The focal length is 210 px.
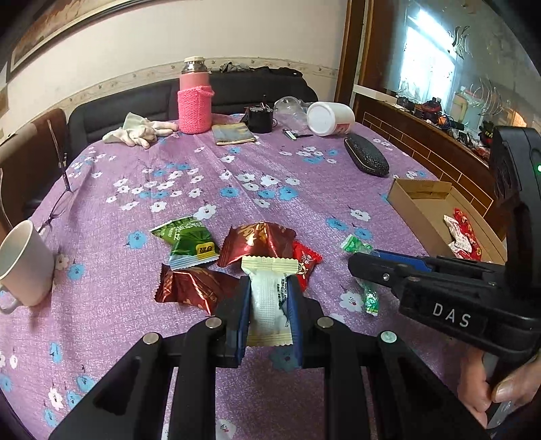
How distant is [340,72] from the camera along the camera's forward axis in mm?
1222

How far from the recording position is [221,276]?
165mm

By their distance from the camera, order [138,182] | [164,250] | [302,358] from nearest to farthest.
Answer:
[302,358]
[164,250]
[138,182]

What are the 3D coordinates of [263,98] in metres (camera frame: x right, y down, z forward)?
(-0.041, -0.888, 1.235)

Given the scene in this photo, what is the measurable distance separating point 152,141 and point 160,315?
0.40 metres

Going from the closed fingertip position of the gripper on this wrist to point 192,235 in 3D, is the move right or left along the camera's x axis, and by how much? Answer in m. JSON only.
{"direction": "left", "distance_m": 0.068}

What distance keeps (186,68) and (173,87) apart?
97.8 cm

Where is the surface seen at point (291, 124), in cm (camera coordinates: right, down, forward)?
(5.5, -25.2, 46.3)

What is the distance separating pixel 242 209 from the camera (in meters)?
0.24

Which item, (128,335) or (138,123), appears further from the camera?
(138,123)

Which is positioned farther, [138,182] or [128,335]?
[138,182]

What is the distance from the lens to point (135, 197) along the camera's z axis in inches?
9.71

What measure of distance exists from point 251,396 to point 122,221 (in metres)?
0.23

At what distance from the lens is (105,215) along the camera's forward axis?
212 millimetres

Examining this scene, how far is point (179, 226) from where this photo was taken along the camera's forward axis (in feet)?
0.59

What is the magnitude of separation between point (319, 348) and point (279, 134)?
46.0cm

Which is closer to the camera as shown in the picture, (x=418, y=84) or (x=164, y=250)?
(x=164, y=250)

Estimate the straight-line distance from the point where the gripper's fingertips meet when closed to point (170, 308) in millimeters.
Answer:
90

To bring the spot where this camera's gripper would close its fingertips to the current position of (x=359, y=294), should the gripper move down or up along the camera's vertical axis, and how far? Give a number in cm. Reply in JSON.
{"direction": "down", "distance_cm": 2.6}

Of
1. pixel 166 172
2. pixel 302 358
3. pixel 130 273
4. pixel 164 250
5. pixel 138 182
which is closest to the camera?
pixel 302 358

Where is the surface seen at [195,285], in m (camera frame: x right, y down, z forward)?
(-0.051, 0.040, 0.135)

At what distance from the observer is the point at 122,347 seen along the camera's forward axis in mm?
114

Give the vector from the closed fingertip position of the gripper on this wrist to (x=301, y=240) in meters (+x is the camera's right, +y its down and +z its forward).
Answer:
(0.033, -0.022, 0.081)

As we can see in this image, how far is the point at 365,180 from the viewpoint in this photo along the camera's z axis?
31.9 cm

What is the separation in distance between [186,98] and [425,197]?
529 millimetres

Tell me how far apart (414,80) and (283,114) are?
3.883 feet

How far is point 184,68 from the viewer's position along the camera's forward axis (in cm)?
33.1
